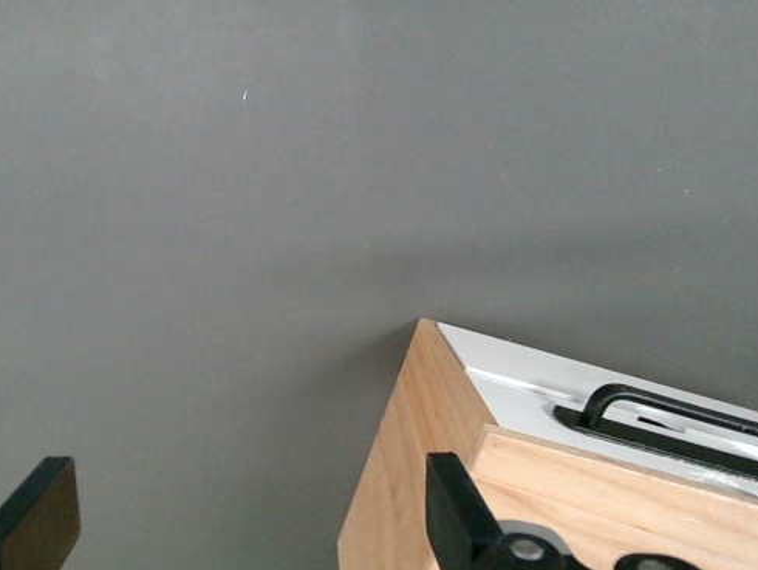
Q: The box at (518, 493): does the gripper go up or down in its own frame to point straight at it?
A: In gripper coordinates, pointing straight at the box at (518, 493) requires the gripper to move down.
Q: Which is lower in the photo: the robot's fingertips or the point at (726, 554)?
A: In the photo, the point at (726, 554) appears lower than the robot's fingertips.
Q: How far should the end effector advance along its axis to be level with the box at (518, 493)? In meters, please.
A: 0.189 meters more.
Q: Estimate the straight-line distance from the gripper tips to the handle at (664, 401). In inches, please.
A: 13.9 inches, roughly.
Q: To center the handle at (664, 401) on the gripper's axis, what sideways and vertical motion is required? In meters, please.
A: It's 0.261 meters right and 0.049 meters down in the gripper's frame.
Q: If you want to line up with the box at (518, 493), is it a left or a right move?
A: Right.
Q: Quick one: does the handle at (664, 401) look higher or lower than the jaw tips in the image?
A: The handle at (664, 401) is higher in the image.
